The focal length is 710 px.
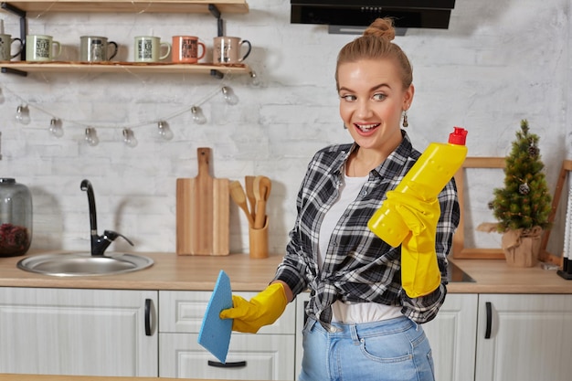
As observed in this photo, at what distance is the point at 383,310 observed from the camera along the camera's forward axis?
62.8 inches

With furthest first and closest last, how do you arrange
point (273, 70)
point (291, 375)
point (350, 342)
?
1. point (273, 70)
2. point (291, 375)
3. point (350, 342)

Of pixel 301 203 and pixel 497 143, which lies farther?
pixel 497 143

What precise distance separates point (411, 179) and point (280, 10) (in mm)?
1814

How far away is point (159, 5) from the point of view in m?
2.83

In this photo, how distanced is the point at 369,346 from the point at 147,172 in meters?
1.71

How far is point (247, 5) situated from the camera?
279 cm

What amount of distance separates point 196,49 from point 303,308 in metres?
1.09

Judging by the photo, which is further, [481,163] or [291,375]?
[481,163]

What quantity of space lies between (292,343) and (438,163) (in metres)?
1.39

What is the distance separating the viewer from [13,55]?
2971 mm

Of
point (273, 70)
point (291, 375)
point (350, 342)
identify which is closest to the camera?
point (350, 342)

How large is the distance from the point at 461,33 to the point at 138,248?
5.38 feet

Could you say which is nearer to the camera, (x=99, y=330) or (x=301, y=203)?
(x=301, y=203)

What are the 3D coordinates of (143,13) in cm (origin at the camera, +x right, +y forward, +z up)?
(-59, 298, 74)

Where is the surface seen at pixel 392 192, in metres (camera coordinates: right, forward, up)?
(0.20, 1.34, 0.00)

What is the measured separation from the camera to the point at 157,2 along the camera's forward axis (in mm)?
2756

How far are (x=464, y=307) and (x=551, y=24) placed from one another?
4.21 ft

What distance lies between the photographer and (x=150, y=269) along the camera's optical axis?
8.84 feet

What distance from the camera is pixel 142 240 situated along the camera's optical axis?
306 cm

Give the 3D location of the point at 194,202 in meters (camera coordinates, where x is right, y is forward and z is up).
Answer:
(-0.38, 2.98, -0.05)

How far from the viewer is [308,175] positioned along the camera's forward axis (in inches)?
71.4

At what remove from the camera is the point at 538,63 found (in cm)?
298
